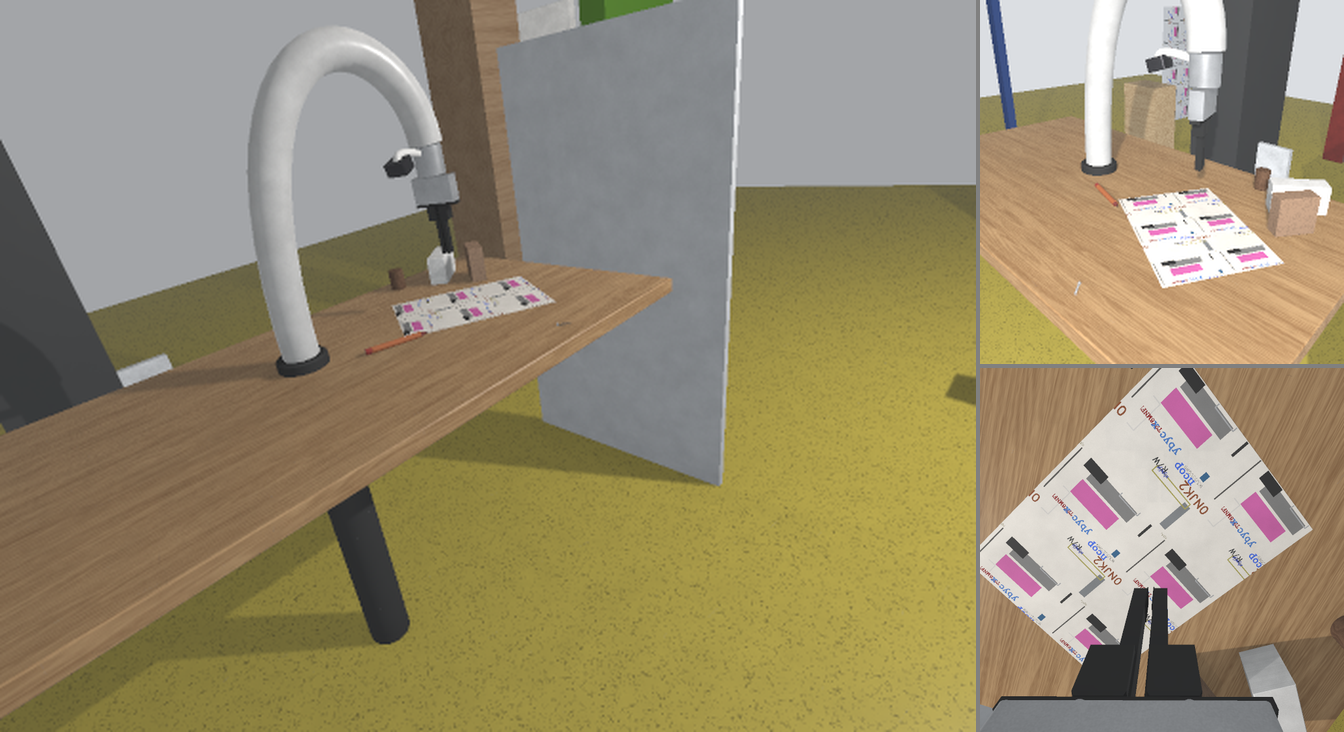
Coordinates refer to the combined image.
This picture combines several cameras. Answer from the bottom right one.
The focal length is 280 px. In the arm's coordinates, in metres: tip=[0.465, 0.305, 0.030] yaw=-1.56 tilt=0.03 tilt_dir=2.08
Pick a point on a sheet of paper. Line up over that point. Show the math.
Sheet of paper: at (1142, 517)
Spot straight below the gripper: (1158, 547)
Offset right in the image ≈ -0.016 m
Offset up in the image ≈ 0.031 m
Image right, in the arm's axes = (cos(yaw), sin(yaw)) = (cos(-1.56), sin(-1.56)) = (0.011, -1.000)
Image up, in the arm's axes = (-sin(yaw), cos(yaw)) = (1.000, 0.011)
Move = offset right × image right + offset up × image up = -0.016 × (0.011, -1.000) + 0.031 × (1.000, 0.011) = (0.031, 0.016) m
New position = tip + move = (0.465, 0.305) + (0.031, 0.016) = (0.496, 0.321) m
Length of the move = √(0.031² + 0.016²) = 0.035 m
Lined up before the move (within 0.02 m)? 0.035 ≥ 0.02, so no
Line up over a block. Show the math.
Block: at (1273, 684)
Spot straight below the gripper: (1158, 547)
Offset right in the image ≈ 0.112 m
Offset up in the image ≈ -0.120 m
Image right, in the arm's axes = (cos(yaw), sin(yaw)) = (cos(-1.56), sin(-1.56)) = (0.011, -1.000)
Image up, in the arm's axes = (-sin(yaw), cos(yaw)) = (1.000, 0.011)
Move = offset right × image right + offset up × image up = 0.112 × (0.011, -1.000) + (-0.120) × (1.000, 0.011) = (-0.119, -0.113) m
New position = tip + move = (0.465, 0.305) + (-0.119, -0.113) = (0.346, 0.192) m
Length of the move = √((-0.119)² + (-0.113)²) = 0.164 m
Lined up before the move (within 0.02 m)? 0.164 ≥ 0.02, so no
